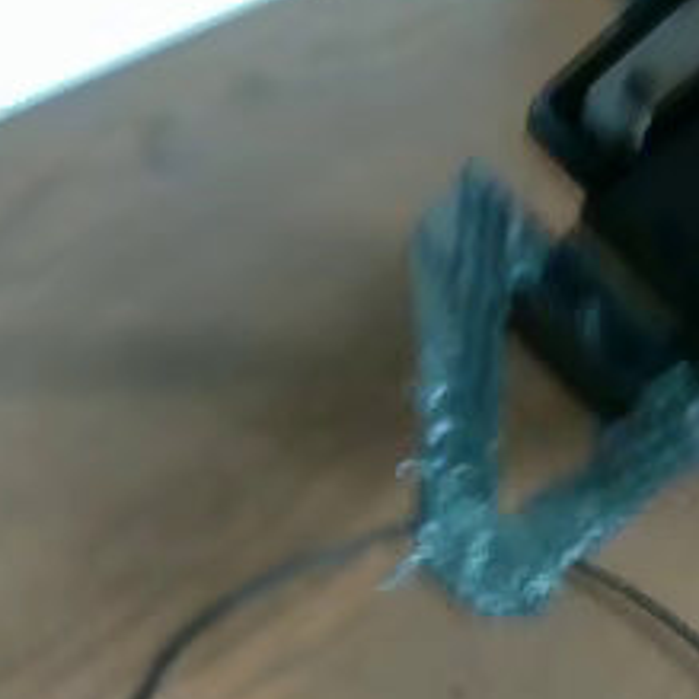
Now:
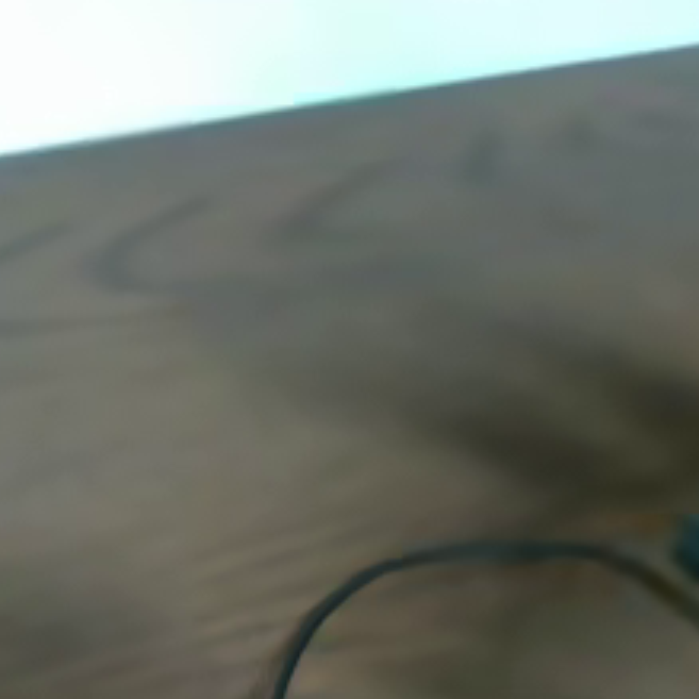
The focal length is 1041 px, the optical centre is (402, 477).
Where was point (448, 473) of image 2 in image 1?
[228, 499]
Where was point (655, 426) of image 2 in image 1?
hidden
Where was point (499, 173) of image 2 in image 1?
[181, 152]
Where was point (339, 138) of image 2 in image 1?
out of view
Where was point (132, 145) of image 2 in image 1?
out of view
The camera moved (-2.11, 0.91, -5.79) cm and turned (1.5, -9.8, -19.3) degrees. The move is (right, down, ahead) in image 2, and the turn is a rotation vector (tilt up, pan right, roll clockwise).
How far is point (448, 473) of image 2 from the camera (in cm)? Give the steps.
Match in image 1: (228, 499)
Lens distortion: small
With the camera's turn undone = (228, 499) rotated by (-1.5, 9.8, 19.3) degrees = (402, 497)
Disparity in x = 402 − 448 = -46 px
Pixels from centre = 402 − 402 = 0 px
Depth = (focal length × move right − pixels from centre × move ahead) ÷ disparity = (1041 × (-2.11) − 0 × (-5.79)) ÷ (-46) = (-2196.51 − 0) ÷ (-46) = -2196.51 ÷ (-46) = 47.8 cm
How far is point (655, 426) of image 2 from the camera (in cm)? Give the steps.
Match in image 1: hidden, so can't triangulate
Estimated depth ≈ 52.2 cm
